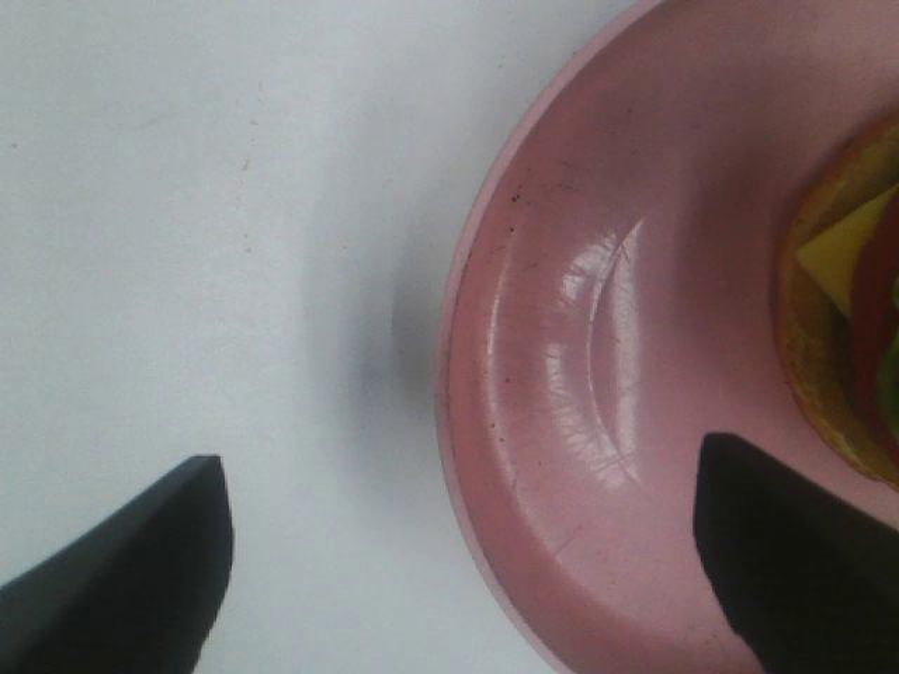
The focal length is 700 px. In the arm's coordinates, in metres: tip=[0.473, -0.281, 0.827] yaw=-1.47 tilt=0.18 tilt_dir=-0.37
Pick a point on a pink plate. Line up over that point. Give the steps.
Pink plate: pixel (589, 350)
Where the gripper would land: (422, 372)
Gap right in the picture ≈ 0.043 m
Gap up in the picture ≈ 0.008 m
Picture right, in the arm's axes = (cos(yaw), sin(yaw)) = (cos(-1.47), sin(-1.47)) = (0.101, -0.995)
Picture up, in the arm's axes = (-sin(yaw), cos(yaw)) = (0.995, 0.101)
Move = gap right * picture right + gap up * picture up = 0.043 * (0.101, -0.995) + 0.008 * (0.995, 0.101) = (0.012, -0.042) m
Target = tip + move = (0.473, -0.281) + (0.012, -0.042) = (0.485, -0.323) m
Length of the move = sqrt(0.012^2 + (-0.042)^2) = 0.044 m
Lined up before the move (within 0.02 m)? 0.044 >= 0.02, so no
